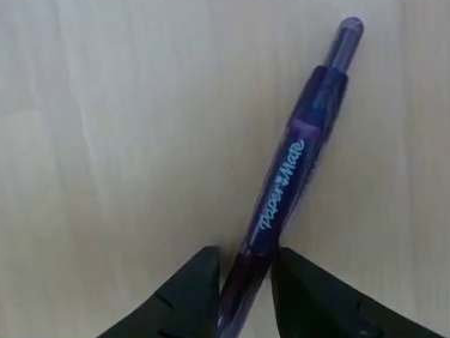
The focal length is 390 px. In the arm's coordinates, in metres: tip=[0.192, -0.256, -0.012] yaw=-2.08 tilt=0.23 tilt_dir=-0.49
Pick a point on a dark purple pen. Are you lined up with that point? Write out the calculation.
Dark purple pen: pixel (289, 198)
Where the gripper would land: (243, 270)
Offset right in the picture ≈ 0.010 m
Offset up in the picture ≈ 0.021 m
Picture right, in the arm's axes = (cos(yaw), sin(yaw)) = (cos(-2.08), sin(-2.08)) = (-0.487, -0.873)
Picture up, in the arm's axes = (-sin(yaw), cos(yaw)) = (0.873, -0.487)
Move = offset right · picture right + offset up · picture up = 0.010 · (-0.487, -0.873) + 0.021 · (0.873, -0.487) = (0.013, -0.019) m
Target = tip + move = (0.192, -0.256) + (0.013, -0.019) = (0.205, -0.275) m
Distance to move = √(0.013² + (-0.019)²) = 0.023 m
Lined up (within 0.02 m)? 0.023 ≥ 0.02, so no
